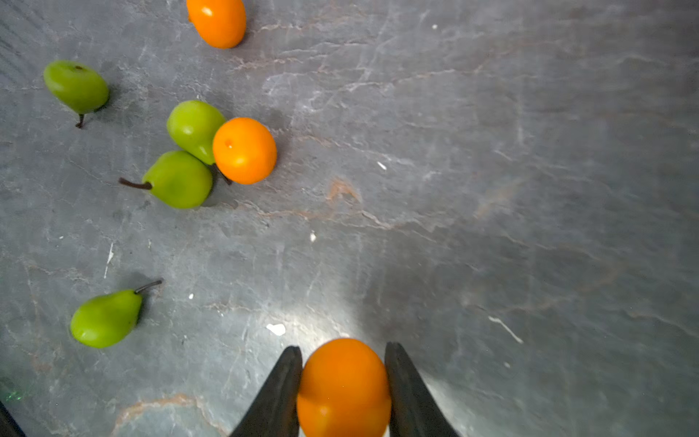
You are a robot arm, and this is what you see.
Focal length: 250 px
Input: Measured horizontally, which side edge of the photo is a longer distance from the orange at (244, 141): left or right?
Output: right
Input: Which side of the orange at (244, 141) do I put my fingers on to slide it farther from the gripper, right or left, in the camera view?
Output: right
